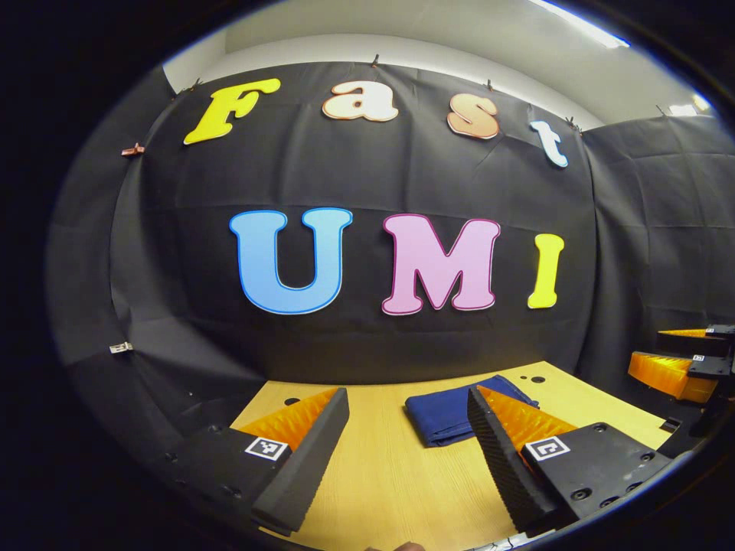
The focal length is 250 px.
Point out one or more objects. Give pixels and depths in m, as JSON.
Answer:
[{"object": "folded jeans", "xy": [449, 417], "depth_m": 0.468}]

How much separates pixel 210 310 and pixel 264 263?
9.79 inches

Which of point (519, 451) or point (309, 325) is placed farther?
point (309, 325)

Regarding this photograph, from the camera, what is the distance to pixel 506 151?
2.012ft

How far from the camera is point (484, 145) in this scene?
0.61 metres

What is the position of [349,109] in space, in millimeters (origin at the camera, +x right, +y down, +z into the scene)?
(-79, -551, 564)

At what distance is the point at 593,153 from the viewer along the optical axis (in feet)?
2.06

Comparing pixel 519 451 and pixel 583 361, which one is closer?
pixel 519 451

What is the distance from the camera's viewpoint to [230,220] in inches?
22.63

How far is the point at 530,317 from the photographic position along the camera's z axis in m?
0.69

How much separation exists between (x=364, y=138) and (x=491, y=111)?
0.48m

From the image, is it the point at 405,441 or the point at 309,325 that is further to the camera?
the point at 309,325

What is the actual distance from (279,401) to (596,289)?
1.31 metres

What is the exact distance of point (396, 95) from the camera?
1.854 feet

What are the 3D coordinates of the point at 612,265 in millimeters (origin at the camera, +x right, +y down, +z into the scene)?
(1019, -56, 646)

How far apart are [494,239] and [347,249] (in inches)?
16.60

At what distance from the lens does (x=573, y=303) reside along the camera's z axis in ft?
2.33

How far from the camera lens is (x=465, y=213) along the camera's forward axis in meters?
0.63
